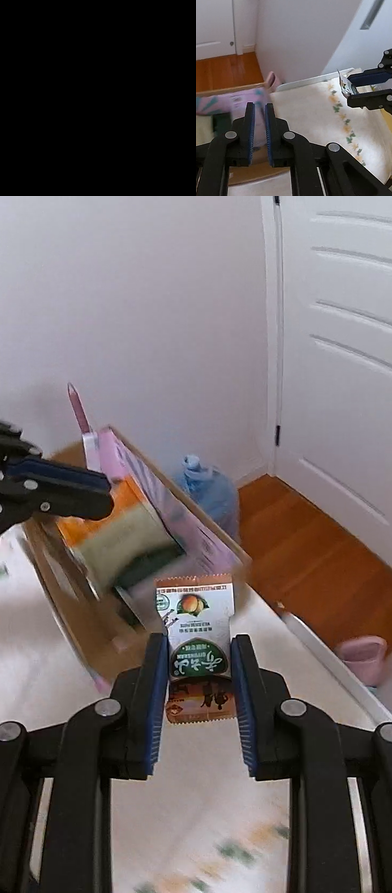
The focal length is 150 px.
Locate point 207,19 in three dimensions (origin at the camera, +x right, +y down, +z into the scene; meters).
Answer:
(-0.611, -0.559, 0.801)

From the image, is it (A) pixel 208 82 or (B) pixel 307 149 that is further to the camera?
(A) pixel 208 82

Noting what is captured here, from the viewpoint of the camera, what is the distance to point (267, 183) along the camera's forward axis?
0.925 feet

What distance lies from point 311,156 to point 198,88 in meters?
1.23

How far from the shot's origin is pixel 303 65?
0.56 m

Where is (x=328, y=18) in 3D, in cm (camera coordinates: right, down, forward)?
(10.4, -20.8, 35.1)

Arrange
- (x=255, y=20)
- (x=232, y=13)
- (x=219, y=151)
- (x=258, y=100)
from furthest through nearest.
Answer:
(x=255, y=20)
(x=232, y=13)
(x=258, y=100)
(x=219, y=151)

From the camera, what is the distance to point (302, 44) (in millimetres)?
519

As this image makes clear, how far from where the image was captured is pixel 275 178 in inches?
11.47

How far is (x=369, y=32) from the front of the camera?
0.36m

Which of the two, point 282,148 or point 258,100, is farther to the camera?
point 258,100

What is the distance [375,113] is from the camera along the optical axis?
0.39 metres

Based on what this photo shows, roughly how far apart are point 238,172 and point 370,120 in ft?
1.28

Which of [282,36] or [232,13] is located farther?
[232,13]

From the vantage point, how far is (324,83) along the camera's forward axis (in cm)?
43.0

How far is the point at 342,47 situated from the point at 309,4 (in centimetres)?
17.5

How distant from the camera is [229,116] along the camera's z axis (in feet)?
0.99

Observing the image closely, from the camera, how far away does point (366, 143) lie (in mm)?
388

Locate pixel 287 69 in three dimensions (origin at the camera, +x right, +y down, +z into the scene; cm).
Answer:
(-3.3, -14.3, 71.3)

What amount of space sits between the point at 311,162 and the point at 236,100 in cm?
24.1

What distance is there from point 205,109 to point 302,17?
1.409 ft

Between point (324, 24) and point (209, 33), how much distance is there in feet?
3.21

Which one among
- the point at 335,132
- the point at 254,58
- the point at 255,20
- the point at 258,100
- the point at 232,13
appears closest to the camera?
the point at 258,100
